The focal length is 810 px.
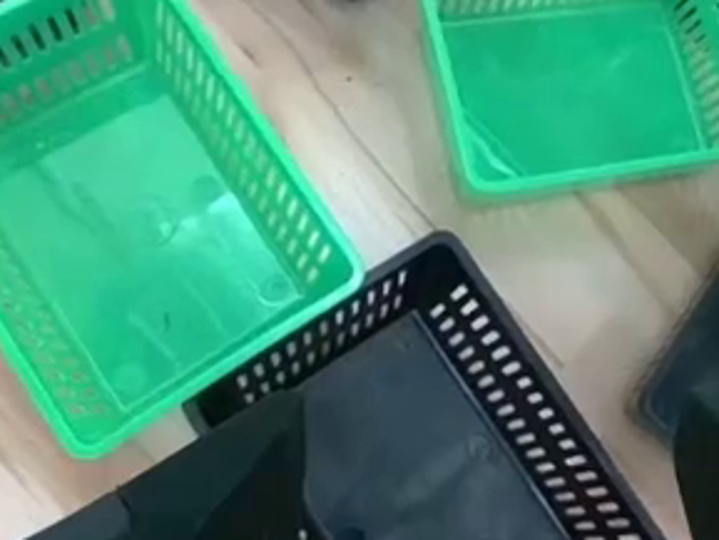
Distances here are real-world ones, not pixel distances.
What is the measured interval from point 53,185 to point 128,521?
29.2 cm

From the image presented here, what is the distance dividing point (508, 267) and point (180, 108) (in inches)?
6.14

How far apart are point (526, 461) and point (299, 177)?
0.145 meters

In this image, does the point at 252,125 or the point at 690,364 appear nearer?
the point at 252,125

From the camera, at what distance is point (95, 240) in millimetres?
333

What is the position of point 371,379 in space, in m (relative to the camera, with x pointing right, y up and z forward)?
(0.006, -0.045, 0.329)

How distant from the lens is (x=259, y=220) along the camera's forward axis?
33.7 cm

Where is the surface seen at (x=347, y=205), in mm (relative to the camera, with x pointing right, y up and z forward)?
(-5, 27, 348)

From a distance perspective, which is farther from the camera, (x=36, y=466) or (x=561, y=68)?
(x=561, y=68)

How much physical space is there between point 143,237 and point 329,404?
0.333ft

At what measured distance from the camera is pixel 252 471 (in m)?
0.082

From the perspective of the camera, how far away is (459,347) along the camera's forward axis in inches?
12.68

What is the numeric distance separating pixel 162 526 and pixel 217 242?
0.901 feet

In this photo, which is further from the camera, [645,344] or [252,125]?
[645,344]

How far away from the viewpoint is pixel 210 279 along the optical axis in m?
0.333

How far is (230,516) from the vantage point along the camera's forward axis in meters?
0.076

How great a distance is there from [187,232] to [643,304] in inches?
7.85

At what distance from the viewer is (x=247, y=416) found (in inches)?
3.77

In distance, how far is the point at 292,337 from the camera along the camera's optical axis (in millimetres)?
284

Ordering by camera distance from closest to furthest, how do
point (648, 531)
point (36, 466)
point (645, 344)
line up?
point (648, 531) < point (36, 466) < point (645, 344)

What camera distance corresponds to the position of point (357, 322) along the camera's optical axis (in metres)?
0.311

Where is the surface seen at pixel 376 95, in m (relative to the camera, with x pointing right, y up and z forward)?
(0.009, 0.077, 0.362)

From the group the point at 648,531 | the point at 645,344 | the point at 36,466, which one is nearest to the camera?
the point at 648,531
